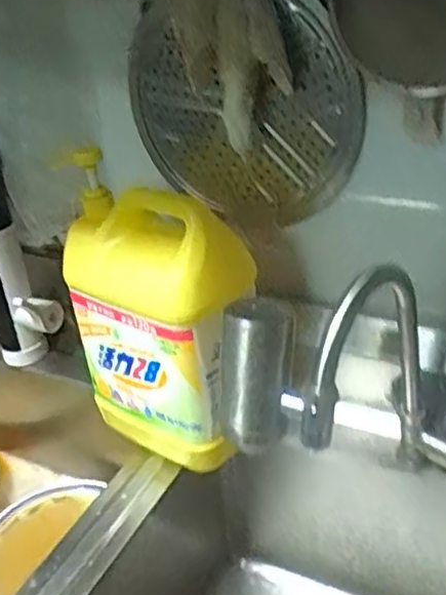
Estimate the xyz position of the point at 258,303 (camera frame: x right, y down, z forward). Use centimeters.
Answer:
(2.6, 0.4, 49.1)

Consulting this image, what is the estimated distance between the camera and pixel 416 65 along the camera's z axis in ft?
2.022

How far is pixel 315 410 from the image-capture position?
501 millimetres

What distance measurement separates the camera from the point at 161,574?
856 millimetres

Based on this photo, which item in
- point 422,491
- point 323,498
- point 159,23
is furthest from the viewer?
point 323,498

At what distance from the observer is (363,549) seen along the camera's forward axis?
79.4 cm

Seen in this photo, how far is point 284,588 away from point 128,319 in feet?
1.421

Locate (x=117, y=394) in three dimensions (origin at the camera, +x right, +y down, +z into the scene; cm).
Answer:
(-11.5, 10.6, 74.9)

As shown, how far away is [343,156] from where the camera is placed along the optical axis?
67.1 cm

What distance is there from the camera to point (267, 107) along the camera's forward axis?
67.3 centimetres

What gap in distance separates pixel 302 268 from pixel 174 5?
297mm

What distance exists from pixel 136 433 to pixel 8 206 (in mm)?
308

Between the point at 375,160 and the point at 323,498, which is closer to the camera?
the point at 375,160

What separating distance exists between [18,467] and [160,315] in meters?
0.543

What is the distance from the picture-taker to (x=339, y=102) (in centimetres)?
64.4

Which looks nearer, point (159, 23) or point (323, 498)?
point (159, 23)

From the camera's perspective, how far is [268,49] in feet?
2.064

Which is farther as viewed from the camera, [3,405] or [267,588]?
[3,405]

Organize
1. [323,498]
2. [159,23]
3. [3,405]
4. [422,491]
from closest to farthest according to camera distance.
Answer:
1. [159,23]
2. [422,491]
3. [323,498]
4. [3,405]

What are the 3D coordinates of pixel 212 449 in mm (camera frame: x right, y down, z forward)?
(-11, 161, 720)

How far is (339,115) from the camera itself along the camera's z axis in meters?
0.652

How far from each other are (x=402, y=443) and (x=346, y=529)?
0.535 ft

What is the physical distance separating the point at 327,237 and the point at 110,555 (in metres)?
0.386
